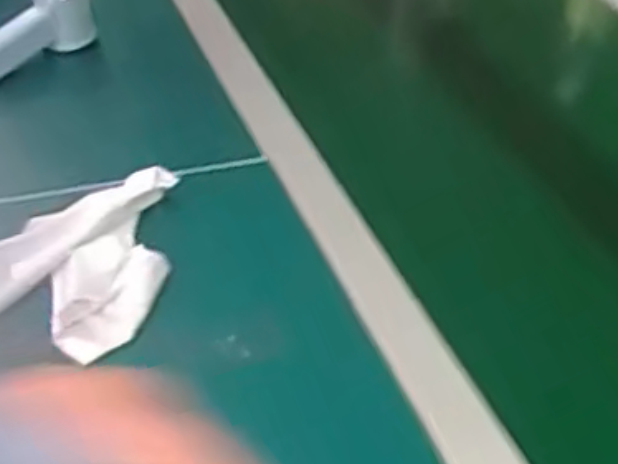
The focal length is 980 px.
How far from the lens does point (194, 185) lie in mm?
775

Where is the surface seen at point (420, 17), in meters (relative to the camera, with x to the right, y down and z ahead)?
(0.162, -0.316, 1.515)

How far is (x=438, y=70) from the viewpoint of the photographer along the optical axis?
159.9 cm

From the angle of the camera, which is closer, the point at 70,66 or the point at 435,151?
the point at 70,66

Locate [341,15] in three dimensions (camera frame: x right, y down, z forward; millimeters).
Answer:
(45, -319, 1503)

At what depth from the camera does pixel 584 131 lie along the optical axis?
1566 mm

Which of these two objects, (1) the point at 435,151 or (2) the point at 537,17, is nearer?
(2) the point at 537,17

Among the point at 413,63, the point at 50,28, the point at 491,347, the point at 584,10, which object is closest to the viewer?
the point at 50,28

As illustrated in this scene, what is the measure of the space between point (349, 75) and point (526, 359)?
631mm

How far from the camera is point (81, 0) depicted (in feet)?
3.090

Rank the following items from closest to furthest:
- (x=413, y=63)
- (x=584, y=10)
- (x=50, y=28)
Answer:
(x=50, y=28) → (x=584, y=10) → (x=413, y=63)

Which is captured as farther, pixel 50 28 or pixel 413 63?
pixel 413 63

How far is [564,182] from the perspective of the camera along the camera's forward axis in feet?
5.426

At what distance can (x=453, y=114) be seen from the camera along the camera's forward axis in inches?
64.31

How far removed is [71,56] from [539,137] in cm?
87.3

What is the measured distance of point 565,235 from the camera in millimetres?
1724

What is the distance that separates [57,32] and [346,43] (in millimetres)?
697

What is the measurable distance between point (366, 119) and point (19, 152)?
2.530 ft

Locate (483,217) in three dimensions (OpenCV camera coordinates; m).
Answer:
(0.294, -0.023, 1.724)

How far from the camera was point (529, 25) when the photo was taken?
1.476 m

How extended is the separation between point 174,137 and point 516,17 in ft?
2.014

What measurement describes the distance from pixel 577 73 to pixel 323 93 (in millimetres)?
385

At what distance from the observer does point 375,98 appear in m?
1.644
